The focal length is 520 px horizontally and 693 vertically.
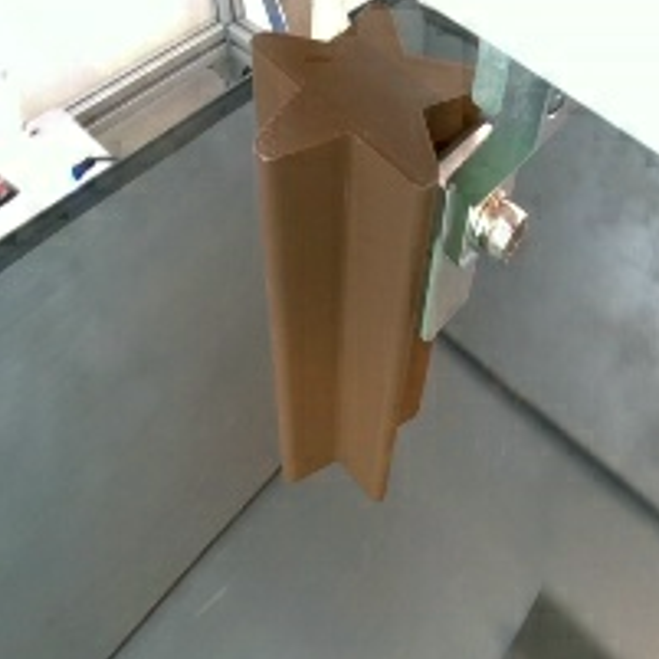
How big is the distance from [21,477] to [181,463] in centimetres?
10.6

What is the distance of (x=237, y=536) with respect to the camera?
415 millimetres

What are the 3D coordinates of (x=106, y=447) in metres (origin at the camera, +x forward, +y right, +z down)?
(0.371, -0.160, 0.064)

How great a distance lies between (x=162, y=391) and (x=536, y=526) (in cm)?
30.7

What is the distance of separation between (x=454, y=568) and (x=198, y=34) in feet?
2.544

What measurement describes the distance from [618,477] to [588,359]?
0.077 m

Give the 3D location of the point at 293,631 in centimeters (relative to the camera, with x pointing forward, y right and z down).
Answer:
(37.6, -2.7, 16.8)

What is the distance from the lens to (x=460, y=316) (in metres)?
0.494

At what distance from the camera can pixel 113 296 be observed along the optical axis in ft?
1.237

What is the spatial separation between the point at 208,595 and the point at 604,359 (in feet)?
1.163

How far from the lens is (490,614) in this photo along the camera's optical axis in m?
0.374

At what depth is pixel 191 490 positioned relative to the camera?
0.401 meters

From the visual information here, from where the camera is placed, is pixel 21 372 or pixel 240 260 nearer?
pixel 21 372

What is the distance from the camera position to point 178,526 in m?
0.395

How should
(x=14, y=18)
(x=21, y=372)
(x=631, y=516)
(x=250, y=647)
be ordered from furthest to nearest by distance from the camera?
1. (x=14, y=18)
2. (x=631, y=516)
3. (x=250, y=647)
4. (x=21, y=372)

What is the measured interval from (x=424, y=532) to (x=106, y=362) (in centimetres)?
26.2

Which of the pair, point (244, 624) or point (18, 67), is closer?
point (244, 624)

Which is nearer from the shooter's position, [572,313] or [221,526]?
[221,526]

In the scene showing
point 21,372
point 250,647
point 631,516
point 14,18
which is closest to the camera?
point 21,372

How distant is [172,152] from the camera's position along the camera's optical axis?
40.4 cm

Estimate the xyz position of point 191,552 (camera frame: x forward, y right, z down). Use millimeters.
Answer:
(399, -107, 131)

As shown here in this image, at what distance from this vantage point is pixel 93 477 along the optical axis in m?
0.366

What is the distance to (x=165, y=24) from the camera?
0.876 m
